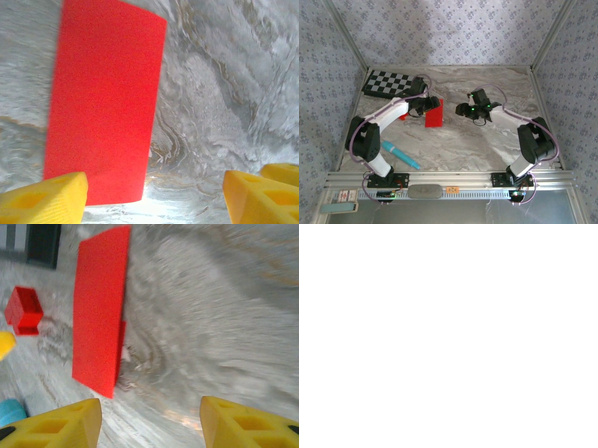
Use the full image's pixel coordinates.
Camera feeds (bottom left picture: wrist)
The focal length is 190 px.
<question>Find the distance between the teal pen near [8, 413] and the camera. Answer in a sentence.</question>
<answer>From the lens, the teal pen near [8, 413] is about 0.366 m away.</answer>
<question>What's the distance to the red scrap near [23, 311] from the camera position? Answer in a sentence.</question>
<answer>From where the picture was taken, the red scrap near [23, 311] is about 0.312 m away.</answer>
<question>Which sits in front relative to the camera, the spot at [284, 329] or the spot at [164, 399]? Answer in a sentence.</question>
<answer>When the spot at [284, 329] and the spot at [164, 399] are compared by distance to the camera, the closer is the spot at [284, 329].</answer>
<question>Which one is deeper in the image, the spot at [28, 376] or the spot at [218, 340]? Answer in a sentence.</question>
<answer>Between the spot at [218, 340] and the spot at [28, 376], the object deeper in the scene is the spot at [28, 376].</answer>
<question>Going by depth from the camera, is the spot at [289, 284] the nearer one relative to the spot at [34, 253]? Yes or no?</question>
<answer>Yes</answer>
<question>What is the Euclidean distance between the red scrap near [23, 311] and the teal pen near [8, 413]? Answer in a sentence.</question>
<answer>The straight-line distance between the red scrap near [23, 311] and the teal pen near [8, 413] is 0.211 m.</answer>
